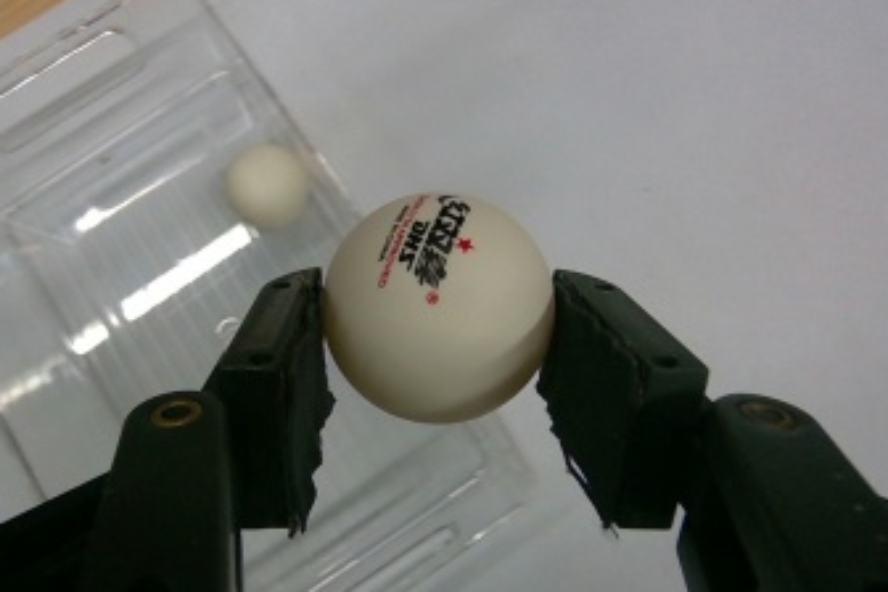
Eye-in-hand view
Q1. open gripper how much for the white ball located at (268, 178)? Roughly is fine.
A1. 35 mm.

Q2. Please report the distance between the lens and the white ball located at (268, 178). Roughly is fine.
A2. 254 mm.

